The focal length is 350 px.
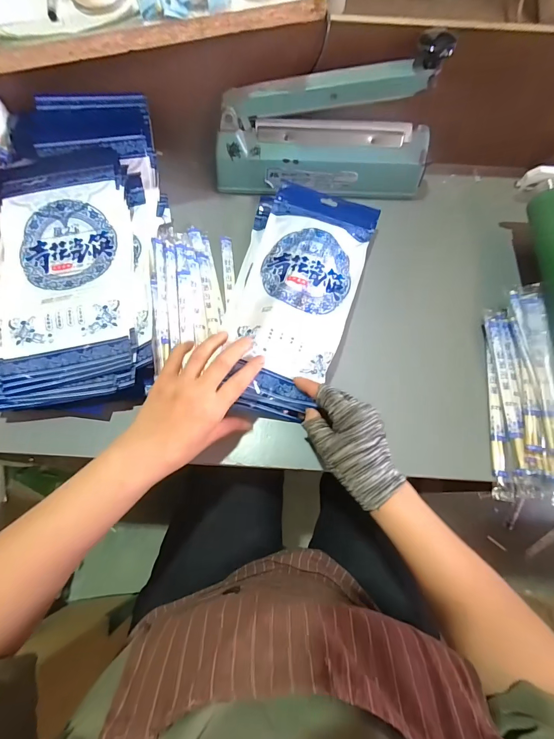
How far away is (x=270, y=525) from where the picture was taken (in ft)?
1.660

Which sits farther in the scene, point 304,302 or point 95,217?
point 95,217

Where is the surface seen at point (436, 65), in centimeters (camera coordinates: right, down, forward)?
(18.5, -35.3, 40.3)

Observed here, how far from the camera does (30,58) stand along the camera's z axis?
0.359m

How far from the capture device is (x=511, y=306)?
43.9 centimetres

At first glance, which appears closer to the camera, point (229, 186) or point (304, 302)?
point (304, 302)

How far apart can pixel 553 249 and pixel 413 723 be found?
1.611ft

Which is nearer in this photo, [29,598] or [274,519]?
[29,598]

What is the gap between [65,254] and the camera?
462mm

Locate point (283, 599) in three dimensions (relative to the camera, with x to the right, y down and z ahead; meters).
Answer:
(0.005, 0.170, 0.257)

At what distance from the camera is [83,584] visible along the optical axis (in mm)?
862

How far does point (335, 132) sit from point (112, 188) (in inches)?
12.37

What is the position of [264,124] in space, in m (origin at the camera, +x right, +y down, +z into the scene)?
(-0.017, -0.335, 0.474)

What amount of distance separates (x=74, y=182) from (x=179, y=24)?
0.225 metres

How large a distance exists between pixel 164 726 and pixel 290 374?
29.4 cm

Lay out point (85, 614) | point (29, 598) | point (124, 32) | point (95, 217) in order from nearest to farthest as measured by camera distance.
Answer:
point (29, 598) → point (124, 32) → point (95, 217) → point (85, 614)

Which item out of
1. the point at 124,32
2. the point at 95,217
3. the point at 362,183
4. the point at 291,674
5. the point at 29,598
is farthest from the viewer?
the point at 362,183

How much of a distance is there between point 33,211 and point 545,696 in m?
0.723

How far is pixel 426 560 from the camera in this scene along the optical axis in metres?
0.321

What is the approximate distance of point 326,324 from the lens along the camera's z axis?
1.394ft

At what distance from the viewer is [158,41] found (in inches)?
14.79

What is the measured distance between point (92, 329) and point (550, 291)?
556 millimetres

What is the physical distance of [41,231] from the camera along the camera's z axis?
0.465 m
